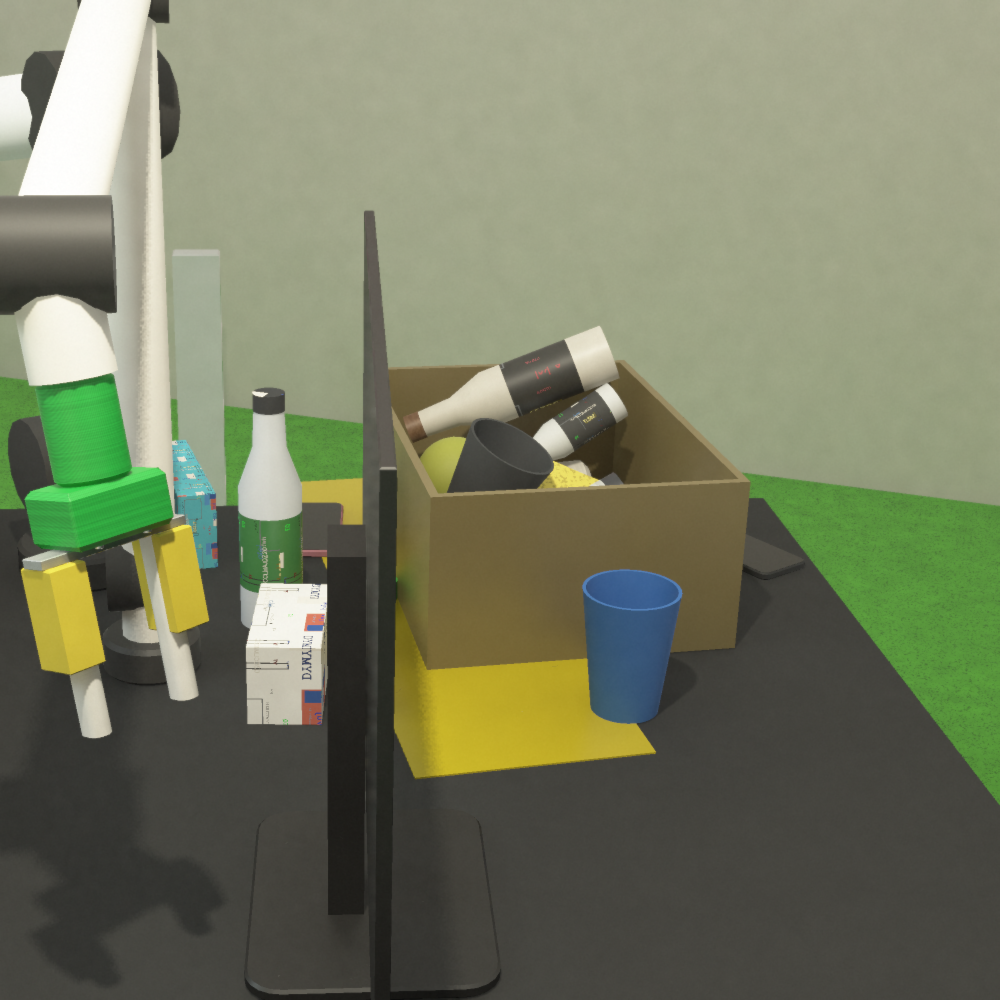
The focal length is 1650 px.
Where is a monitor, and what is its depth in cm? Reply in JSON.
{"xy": [429, 846], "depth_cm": 123.3}
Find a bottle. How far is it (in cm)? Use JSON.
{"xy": [581, 422], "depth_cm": 174.4}
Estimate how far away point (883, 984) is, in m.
1.114
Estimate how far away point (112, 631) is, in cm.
149.6
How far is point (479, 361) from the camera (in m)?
4.858
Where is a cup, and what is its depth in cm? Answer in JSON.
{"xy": [493, 470], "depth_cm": 157.4}
